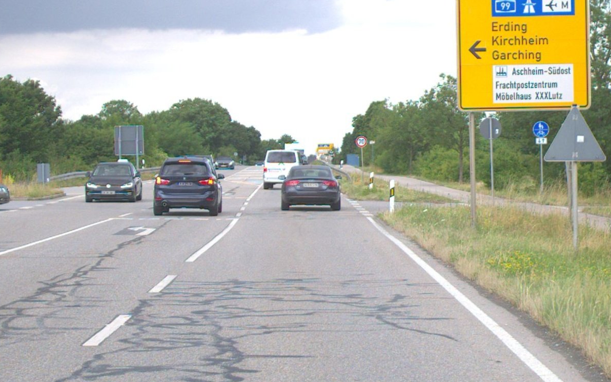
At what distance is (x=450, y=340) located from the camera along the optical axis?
48.3 feet

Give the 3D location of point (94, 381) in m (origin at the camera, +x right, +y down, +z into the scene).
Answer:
(-1.42, 1.28, 11.90)

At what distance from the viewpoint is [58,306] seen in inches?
707

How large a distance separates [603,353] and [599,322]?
924mm

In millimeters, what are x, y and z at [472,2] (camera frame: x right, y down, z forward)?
(3238, -3623, 33896)

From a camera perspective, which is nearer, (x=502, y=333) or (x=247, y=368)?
(x=247, y=368)

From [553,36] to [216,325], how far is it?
63.9 feet

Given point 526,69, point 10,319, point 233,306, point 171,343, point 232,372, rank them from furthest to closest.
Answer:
point 526,69 > point 233,306 > point 10,319 > point 171,343 > point 232,372

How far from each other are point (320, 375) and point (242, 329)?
351cm

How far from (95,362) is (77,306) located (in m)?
5.16

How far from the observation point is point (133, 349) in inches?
554

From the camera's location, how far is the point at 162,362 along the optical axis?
43.4ft

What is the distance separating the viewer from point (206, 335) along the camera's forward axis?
15151 millimetres

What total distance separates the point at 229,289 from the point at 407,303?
289 centimetres

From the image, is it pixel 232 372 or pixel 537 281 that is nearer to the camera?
pixel 232 372

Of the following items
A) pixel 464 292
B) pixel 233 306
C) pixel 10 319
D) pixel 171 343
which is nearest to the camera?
pixel 171 343

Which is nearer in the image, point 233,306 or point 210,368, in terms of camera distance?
point 210,368

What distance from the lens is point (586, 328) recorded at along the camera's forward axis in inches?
561

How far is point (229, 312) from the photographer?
57.7 ft

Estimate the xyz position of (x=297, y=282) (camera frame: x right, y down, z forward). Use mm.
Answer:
(-105, 1115, 21601)

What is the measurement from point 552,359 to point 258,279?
9313 millimetres

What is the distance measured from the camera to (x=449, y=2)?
34317 mm

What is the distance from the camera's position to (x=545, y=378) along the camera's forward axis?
12.2m
